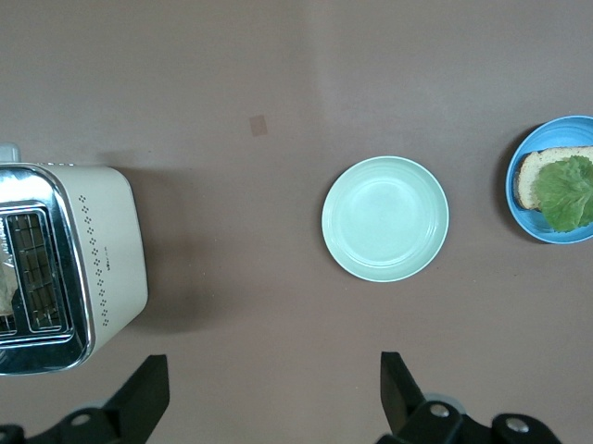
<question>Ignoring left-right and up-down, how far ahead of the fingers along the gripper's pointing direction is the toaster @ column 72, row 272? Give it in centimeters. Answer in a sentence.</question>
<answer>Only counting the approach direction, the toaster @ column 72, row 272 is forward of the fingertip plane by 24.4 centimeters.</answer>
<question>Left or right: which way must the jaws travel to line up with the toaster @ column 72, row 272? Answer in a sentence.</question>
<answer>In this image, the toaster @ column 72, row 272 sits on the gripper's left.</answer>
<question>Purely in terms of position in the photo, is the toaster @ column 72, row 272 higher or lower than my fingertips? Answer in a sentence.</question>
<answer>In the photo, the toaster @ column 72, row 272 appears higher than the fingertips.</answer>
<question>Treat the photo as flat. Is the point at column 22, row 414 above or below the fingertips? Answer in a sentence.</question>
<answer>In the photo, the point at column 22, row 414 is below the fingertips.</answer>
